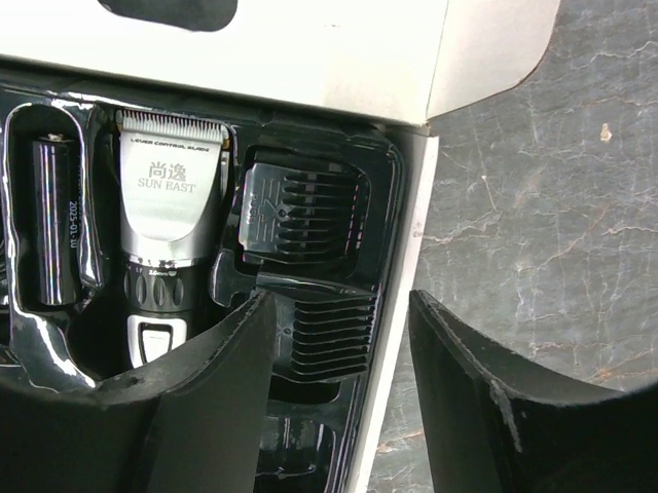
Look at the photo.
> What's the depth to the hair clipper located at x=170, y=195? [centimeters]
roughly 17.9 centimetres
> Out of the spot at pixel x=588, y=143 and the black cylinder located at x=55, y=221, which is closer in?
the black cylinder located at x=55, y=221
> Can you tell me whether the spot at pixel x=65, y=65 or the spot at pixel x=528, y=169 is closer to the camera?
the spot at pixel x=65, y=65
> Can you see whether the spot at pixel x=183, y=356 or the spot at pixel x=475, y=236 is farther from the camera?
the spot at pixel x=475, y=236
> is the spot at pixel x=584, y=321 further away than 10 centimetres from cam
yes
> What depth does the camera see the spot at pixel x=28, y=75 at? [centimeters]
roughly 15.9 centimetres
